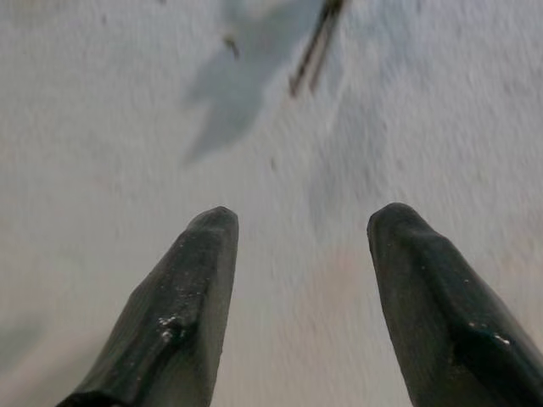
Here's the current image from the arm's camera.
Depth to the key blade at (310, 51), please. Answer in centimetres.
approximately 13.7 cm
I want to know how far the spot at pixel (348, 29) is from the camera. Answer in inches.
approximately 5.3 in
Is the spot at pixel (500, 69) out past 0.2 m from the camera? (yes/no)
no
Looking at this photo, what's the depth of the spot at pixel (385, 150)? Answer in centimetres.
approximately 14.4 cm
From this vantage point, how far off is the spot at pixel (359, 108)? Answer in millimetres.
approximately 141 mm
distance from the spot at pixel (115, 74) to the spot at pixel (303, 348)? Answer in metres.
approximately 0.156 m
